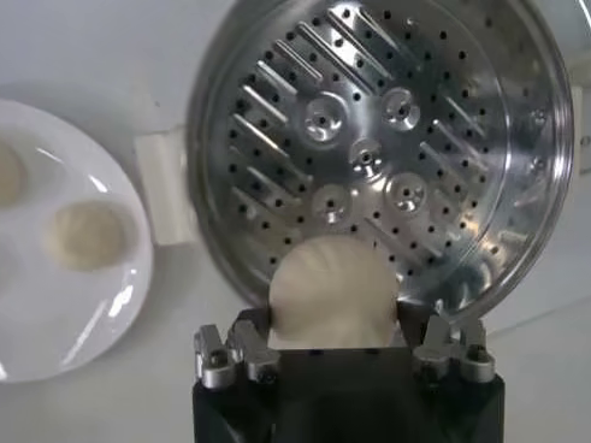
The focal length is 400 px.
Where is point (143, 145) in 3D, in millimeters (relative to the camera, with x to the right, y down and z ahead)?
(-107, -54, 291)

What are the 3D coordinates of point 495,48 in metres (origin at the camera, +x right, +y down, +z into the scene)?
(0.175, -0.151, 0.334)

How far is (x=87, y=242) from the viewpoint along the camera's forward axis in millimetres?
448

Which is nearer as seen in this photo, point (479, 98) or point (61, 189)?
point (479, 98)

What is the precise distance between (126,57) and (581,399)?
2.725 ft

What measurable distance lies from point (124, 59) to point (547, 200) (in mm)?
452

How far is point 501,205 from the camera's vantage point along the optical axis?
37.1 cm

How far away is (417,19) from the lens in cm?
33.8

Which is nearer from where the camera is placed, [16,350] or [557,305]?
[16,350]

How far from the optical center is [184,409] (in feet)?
1.788

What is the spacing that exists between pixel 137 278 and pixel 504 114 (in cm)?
43.7

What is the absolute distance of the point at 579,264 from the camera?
22.64 inches

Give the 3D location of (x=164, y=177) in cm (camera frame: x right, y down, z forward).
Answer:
(-9.3, -3.1, 29.2)

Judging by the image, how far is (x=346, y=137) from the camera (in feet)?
1.153

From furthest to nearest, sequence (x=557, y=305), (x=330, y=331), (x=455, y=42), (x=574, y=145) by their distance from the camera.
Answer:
(x=557, y=305), (x=455, y=42), (x=574, y=145), (x=330, y=331)

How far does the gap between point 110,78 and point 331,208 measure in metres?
0.296

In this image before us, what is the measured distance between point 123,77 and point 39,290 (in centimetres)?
26.9

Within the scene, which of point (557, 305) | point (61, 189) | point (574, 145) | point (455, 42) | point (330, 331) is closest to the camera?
point (330, 331)

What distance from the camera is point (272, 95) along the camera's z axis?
1.104ft

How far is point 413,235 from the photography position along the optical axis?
1.231ft

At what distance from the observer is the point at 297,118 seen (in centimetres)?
34.3

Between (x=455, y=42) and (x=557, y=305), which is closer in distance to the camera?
(x=455, y=42)

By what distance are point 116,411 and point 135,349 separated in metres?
0.091
